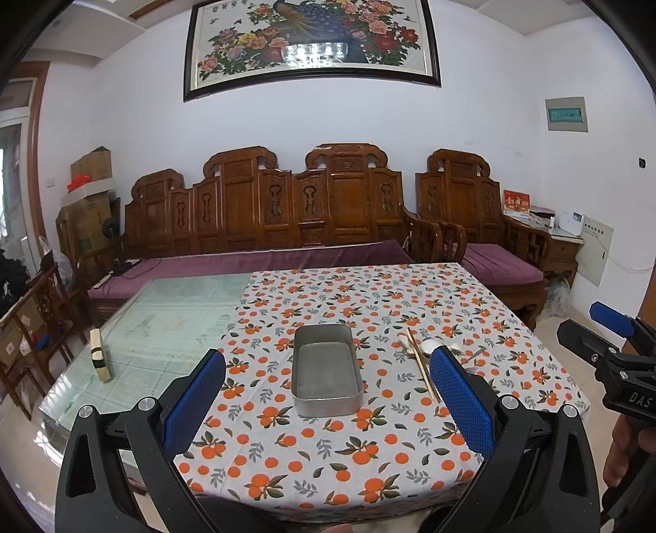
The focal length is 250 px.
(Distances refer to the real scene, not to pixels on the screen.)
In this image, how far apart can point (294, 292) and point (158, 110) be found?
183.0 centimetres

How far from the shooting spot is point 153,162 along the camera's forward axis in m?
1.436

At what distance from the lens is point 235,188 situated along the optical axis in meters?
1.509

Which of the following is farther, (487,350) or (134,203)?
(134,203)

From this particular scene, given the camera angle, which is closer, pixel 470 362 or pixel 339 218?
pixel 470 362

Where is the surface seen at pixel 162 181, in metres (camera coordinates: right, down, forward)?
(-1.222, -0.718, 1.469)

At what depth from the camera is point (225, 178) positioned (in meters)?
1.487

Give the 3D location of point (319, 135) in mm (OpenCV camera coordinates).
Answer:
(-52, -924, 1433)

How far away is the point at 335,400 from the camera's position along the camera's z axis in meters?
0.376

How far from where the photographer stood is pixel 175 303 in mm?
773

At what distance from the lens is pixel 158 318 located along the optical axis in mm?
683

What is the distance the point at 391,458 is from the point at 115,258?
2.091 meters

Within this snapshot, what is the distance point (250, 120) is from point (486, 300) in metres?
1.661

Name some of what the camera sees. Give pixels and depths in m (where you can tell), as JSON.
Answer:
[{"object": "metal tray", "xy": [326, 369], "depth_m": 0.499}, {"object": "orange-patterned cloth", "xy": [328, 463], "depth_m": 0.310}, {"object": "small wooden block", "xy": [99, 355]}, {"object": "white spoon", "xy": [431, 345]}]

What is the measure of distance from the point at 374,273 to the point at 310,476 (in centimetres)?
73.0

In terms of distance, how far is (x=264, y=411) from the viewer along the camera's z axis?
0.404 m

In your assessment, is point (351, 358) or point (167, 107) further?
point (167, 107)

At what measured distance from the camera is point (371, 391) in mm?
441
